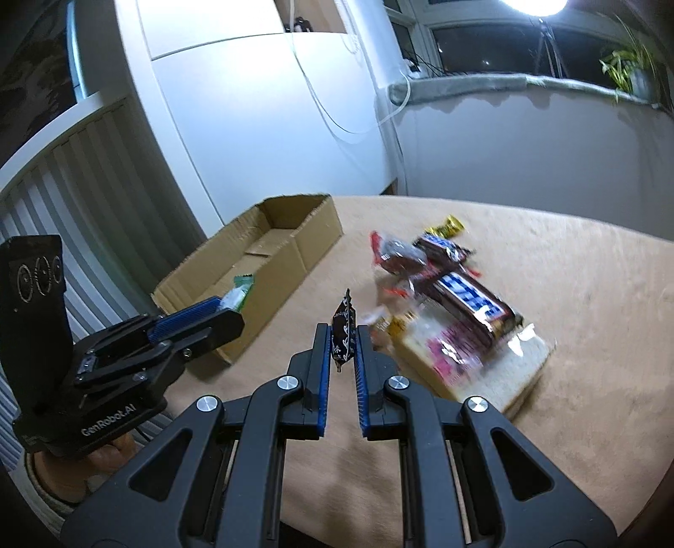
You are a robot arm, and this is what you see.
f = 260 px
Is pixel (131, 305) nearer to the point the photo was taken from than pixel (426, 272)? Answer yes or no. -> no
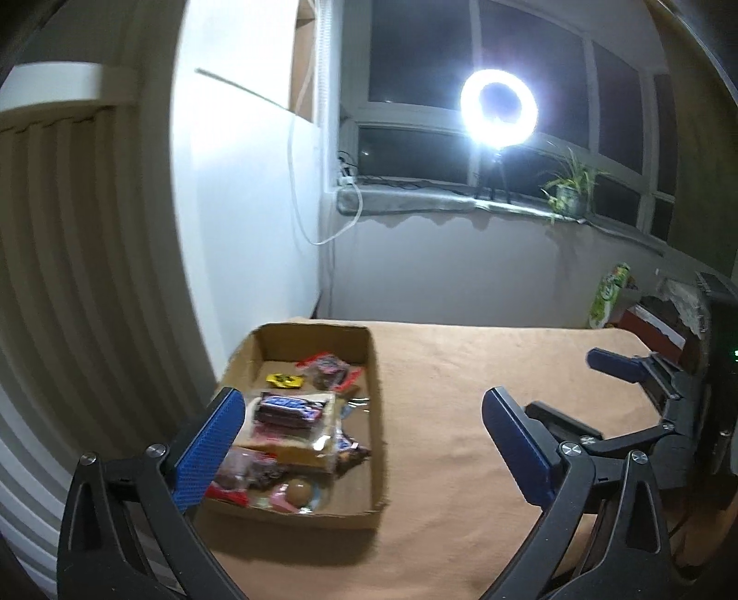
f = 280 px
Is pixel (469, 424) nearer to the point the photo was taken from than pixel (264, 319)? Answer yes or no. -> yes
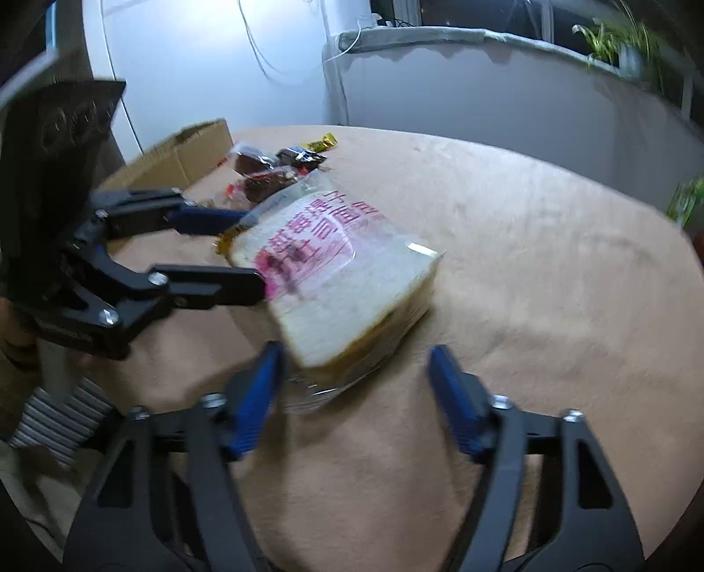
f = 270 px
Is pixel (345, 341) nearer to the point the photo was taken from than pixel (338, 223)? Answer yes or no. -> yes
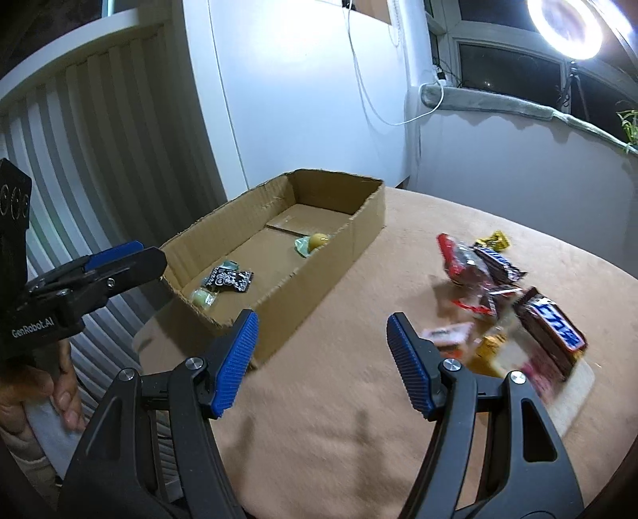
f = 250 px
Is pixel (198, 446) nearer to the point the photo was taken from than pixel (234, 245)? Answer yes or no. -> yes
